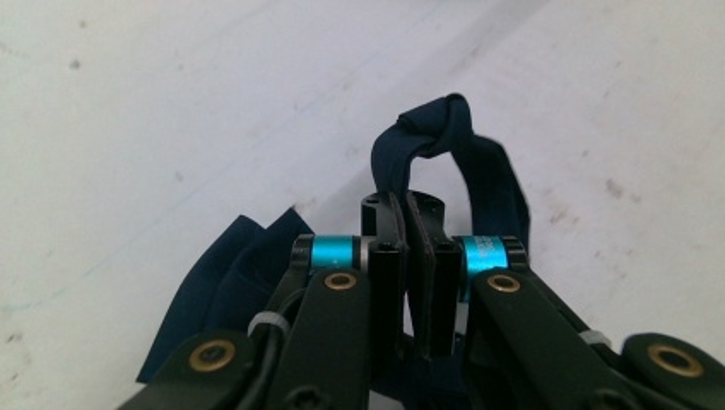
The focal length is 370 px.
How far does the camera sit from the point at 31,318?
0.14m

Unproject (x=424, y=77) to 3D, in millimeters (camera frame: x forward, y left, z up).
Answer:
(202, -34, 69)

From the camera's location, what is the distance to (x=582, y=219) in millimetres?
165

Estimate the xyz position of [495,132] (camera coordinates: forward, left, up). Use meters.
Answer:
(0.186, -0.066, 0.036)

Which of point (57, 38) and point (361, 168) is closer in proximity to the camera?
point (361, 168)

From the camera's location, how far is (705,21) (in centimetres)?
22.3

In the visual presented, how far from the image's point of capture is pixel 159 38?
21.4 centimetres

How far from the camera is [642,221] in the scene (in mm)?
164

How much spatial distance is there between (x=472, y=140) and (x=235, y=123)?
0.12 metres

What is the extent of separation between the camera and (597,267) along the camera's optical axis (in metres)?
0.15

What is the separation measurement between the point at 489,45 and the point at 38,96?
9.74 inches

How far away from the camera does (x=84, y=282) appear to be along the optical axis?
151 millimetres

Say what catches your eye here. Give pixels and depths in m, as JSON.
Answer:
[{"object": "dark blue strap", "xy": [457, 128], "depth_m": 0.113}]

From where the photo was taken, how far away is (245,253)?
13.4 centimetres

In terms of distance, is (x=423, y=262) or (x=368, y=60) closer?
(x=423, y=262)

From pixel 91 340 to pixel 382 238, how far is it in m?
0.13

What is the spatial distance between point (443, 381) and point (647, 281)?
0.377 ft

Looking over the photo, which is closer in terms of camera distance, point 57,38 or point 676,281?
point 676,281
